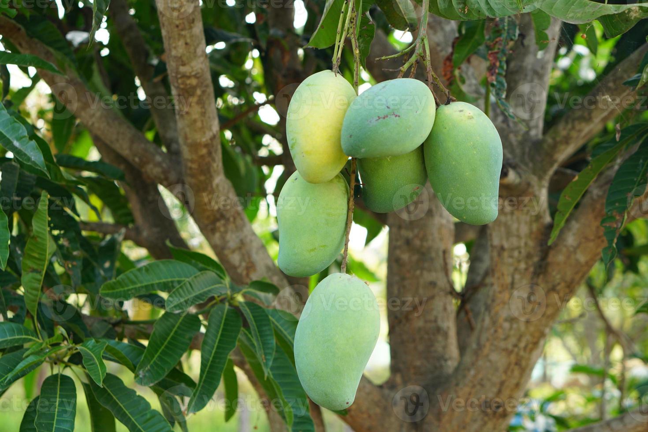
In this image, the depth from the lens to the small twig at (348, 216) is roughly 834 mm.
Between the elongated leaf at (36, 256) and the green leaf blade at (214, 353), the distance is 245 mm.
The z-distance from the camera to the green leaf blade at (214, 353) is 1137 mm.
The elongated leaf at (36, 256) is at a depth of 1122 mm.
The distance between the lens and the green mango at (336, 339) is 796 mm.
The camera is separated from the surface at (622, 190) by 1164 mm.
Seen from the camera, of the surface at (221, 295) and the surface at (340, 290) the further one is the surface at (221, 295).
